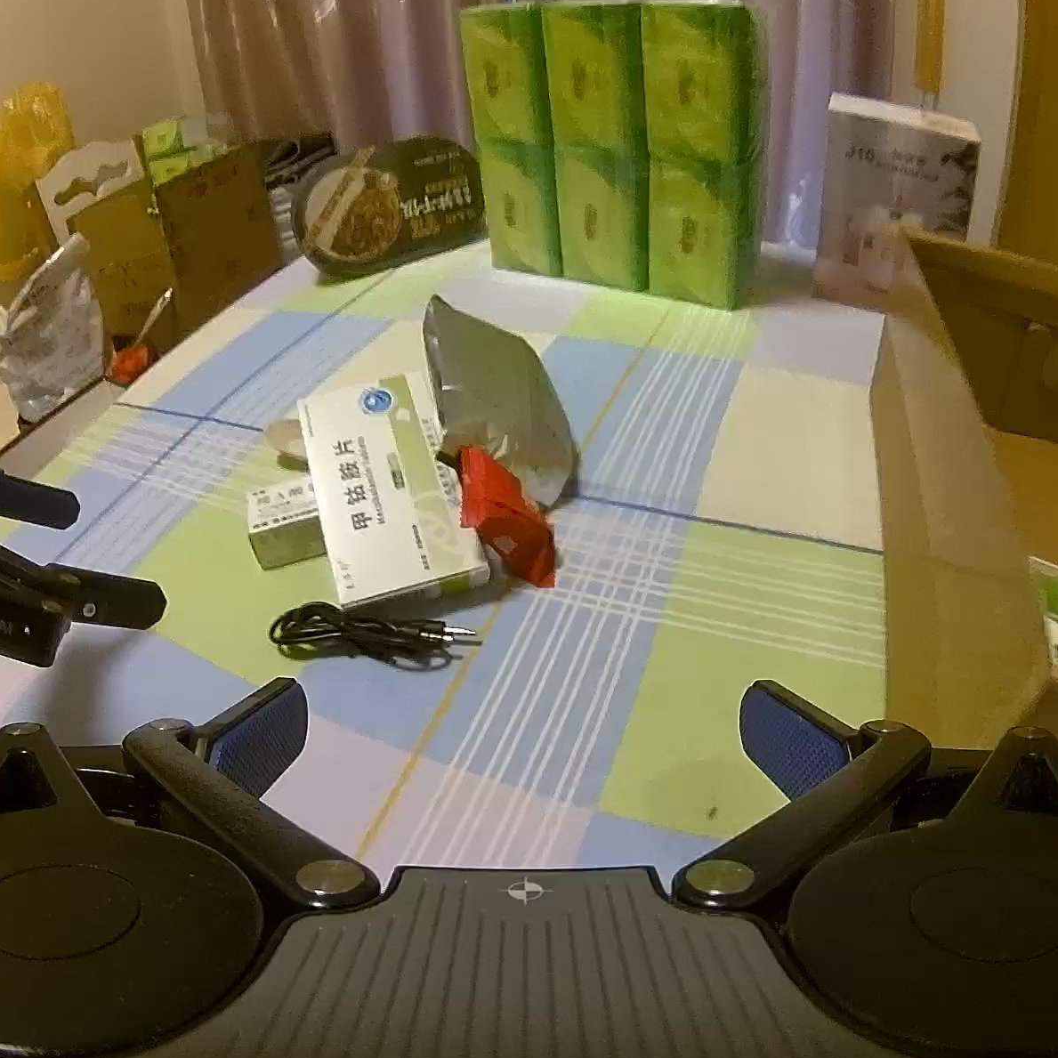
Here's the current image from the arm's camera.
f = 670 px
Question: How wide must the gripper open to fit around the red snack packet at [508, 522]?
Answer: 28 mm

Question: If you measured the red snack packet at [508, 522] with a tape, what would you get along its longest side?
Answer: 62 mm

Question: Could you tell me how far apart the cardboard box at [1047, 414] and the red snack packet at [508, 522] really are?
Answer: 384 mm

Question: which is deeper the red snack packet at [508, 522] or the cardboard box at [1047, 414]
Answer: the cardboard box

